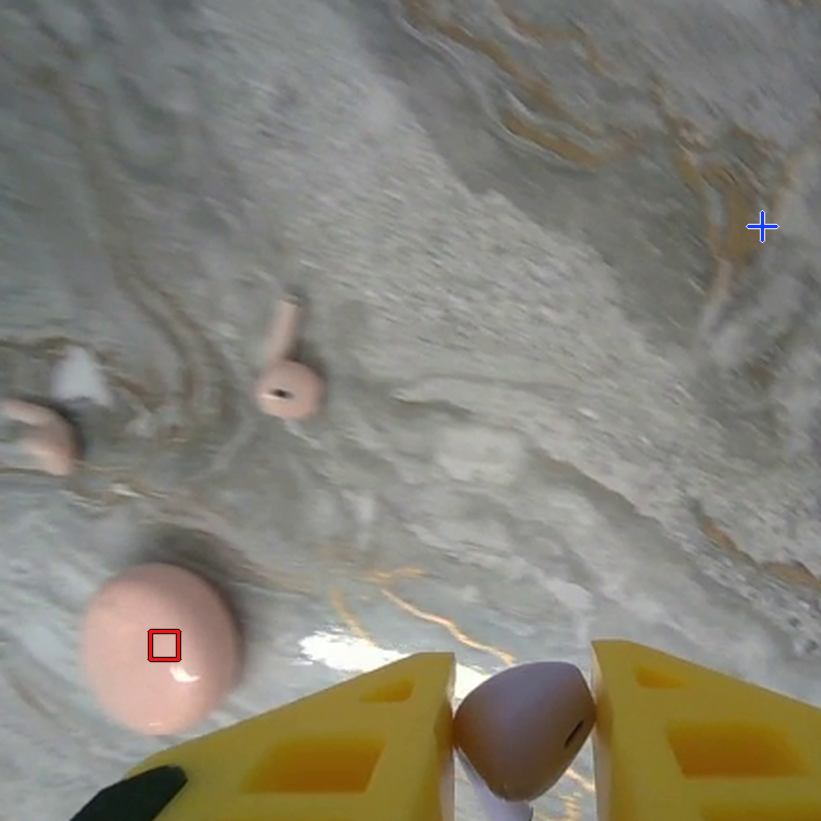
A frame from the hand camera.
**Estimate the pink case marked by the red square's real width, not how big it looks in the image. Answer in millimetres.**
47

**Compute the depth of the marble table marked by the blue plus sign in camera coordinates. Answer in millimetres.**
167

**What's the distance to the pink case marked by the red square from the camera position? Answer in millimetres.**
207

